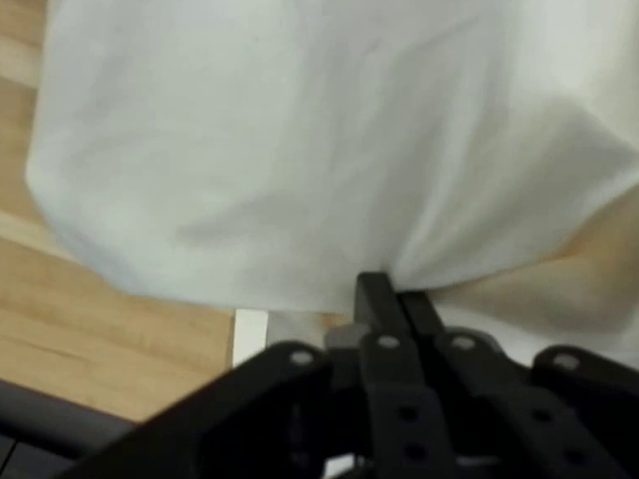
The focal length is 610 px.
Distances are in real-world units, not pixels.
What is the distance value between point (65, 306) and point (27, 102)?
0.572ft

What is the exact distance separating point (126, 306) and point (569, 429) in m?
0.421

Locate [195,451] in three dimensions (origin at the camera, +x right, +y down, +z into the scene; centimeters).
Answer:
(-1.9, 3.2, 9.1)

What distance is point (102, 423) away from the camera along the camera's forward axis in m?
2.219

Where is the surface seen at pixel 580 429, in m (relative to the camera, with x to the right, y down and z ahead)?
(0.039, 0.029, 0.095)

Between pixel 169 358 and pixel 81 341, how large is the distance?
75 mm

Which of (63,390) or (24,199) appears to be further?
(63,390)

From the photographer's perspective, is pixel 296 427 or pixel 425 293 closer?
pixel 296 427

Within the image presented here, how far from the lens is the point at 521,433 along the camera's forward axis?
0.306 feet

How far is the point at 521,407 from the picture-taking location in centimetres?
9.9

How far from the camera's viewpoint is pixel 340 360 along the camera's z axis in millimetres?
128

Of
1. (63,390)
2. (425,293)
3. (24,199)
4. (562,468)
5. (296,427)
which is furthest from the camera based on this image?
(63,390)

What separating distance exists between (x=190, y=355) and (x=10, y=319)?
150 millimetres

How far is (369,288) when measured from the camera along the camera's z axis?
15.6 cm

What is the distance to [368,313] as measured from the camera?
14.7cm

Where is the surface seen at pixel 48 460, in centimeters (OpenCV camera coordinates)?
(-100.4, 81.9, 219.3)

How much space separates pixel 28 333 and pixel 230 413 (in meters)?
0.458

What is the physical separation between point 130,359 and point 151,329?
44 millimetres

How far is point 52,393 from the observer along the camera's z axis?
53.9 cm

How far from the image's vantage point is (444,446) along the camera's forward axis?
0.089 m

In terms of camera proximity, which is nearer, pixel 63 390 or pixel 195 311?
pixel 195 311

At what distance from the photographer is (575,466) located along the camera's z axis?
0.283 ft

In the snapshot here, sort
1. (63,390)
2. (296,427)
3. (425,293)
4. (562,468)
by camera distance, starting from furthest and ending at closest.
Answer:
(63,390) > (425,293) > (296,427) > (562,468)
